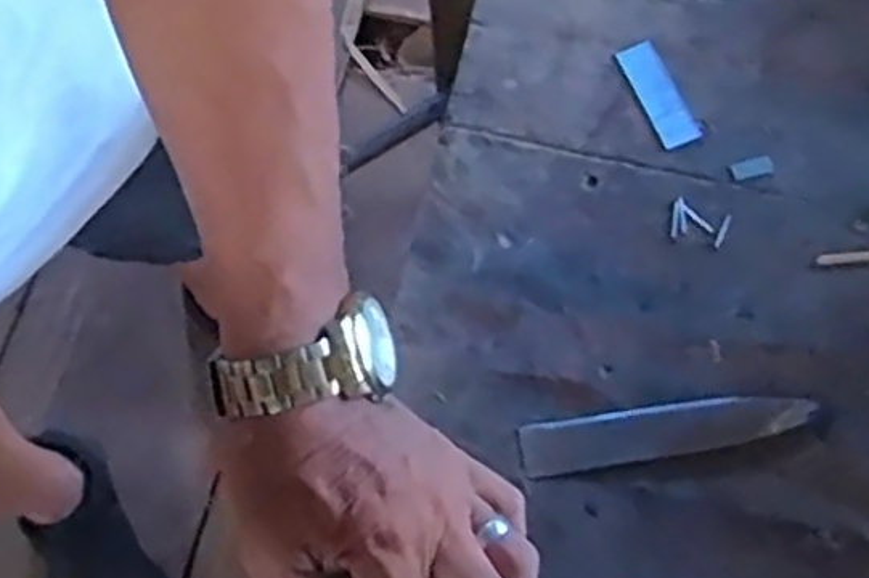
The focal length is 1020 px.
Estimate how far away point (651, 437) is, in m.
0.46
